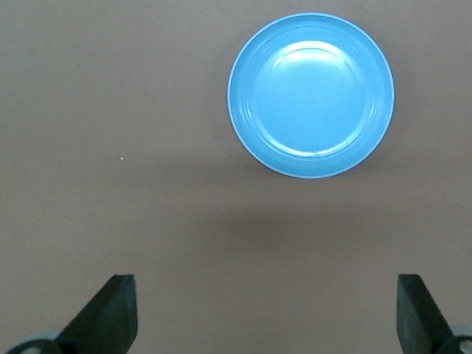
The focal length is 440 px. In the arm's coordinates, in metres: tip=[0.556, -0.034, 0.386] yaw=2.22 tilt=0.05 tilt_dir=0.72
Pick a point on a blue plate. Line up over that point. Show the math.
Blue plate: pixel (311, 86)
Where the gripper would land: (286, 124)
Offset right in the image ≈ 0.031 m
Offset up in the image ≈ 0.046 m
Image right, in the arm's axes = (cos(yaw), sin(yaw)) = (cos(2.22), sin(2.22)) = (-0.605, 0.797)
Image up, in the arm's axes = (-sin(yaw), cos(yaw)) = (-0.797, -0.605)
Move = offset right · image right + offset up · image up = 0.031 · (-0.605, 0.797) + 0.046 · (-0.797, -0.605) = (-0.055, -0.003) m
New position = tip + move = (0.556, -0.034) + (-0.055, -0.003) = (0.501, -0.037) m
Length of the move = √((-0.055)² + (-0.003)²) = 0.055 m
Lined up to begin with (within 0.02 m)? 0.055 ≥ 0.02, so no
